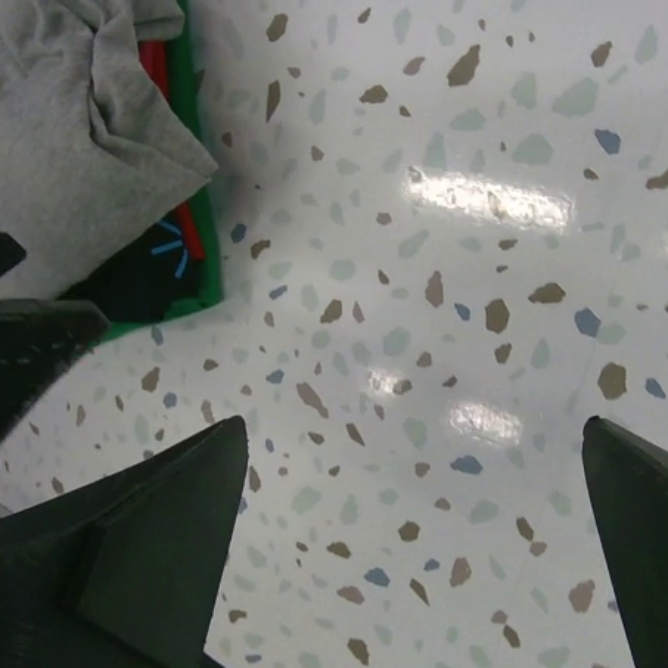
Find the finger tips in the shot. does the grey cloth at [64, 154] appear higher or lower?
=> higher
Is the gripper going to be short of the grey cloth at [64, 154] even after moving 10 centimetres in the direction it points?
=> yep
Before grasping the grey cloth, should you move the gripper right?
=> nope
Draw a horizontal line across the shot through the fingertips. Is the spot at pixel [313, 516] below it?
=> yep
